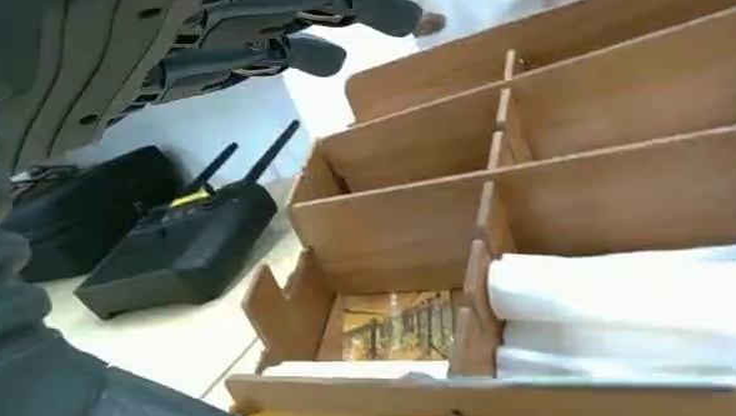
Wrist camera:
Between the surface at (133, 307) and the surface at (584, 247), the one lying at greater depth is the surface at (133, 307).
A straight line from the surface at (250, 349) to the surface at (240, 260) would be 14.0 cm long.
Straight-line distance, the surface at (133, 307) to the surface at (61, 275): 30.8 cm.
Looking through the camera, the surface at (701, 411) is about 11.6 cm away.
